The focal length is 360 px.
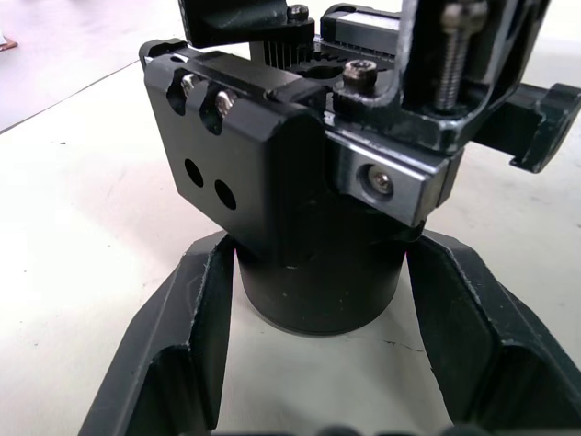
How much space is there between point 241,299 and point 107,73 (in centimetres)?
21.0

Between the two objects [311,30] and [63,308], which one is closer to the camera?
[311,30]

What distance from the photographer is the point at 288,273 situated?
0.084m

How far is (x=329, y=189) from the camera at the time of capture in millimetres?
66

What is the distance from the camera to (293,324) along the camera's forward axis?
0.096m

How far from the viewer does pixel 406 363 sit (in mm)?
92

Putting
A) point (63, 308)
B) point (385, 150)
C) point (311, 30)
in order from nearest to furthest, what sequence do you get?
point (385, 150) < point (311, 30) < point (63, 308)

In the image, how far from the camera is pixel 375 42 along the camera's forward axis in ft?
0.250

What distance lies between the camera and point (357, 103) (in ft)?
0.206

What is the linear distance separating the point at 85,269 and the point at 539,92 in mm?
131

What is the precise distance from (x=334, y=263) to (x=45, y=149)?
168 millimetres

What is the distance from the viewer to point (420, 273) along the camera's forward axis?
8.2 cm

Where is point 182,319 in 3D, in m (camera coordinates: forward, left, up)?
(0.060, 0.018, -0.017)

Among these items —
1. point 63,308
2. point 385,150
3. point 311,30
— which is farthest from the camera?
point 63,308

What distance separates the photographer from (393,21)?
0.248 feet

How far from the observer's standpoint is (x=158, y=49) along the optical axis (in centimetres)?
7.6

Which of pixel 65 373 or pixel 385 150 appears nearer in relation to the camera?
pixel 385 150

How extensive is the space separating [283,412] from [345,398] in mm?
15

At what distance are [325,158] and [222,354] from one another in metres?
0.044

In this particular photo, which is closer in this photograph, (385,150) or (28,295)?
(385,150)

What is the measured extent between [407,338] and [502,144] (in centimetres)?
5.5

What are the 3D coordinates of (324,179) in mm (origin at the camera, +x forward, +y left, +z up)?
(65, -6, 7)

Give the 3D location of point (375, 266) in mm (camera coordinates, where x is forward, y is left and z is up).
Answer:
(85, -20, -11)
